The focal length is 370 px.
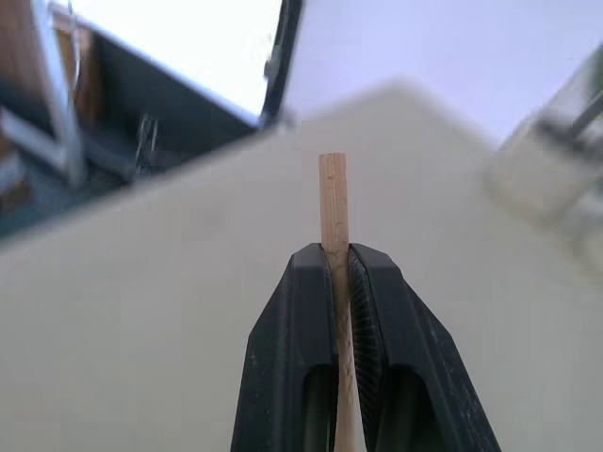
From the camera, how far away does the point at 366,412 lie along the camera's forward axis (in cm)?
6.9

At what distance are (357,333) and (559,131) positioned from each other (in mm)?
417

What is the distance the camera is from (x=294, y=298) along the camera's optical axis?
6.9cm

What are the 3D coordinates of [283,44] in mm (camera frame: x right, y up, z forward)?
(-41, 430, 869)

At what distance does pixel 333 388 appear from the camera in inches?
2.40

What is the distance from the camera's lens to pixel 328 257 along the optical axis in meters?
0.10

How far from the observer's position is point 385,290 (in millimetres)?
72

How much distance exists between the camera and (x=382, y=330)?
64 mm

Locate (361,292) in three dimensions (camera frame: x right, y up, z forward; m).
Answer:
(0.012, -0.013, 0.076)

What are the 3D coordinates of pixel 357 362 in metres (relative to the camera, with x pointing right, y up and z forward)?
(0.011, -0.027, 0.076)

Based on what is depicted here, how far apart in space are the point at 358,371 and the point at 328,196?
0.05 m

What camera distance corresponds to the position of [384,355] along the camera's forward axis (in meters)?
0.06

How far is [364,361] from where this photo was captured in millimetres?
70

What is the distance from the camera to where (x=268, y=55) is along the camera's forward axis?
891 millimetres
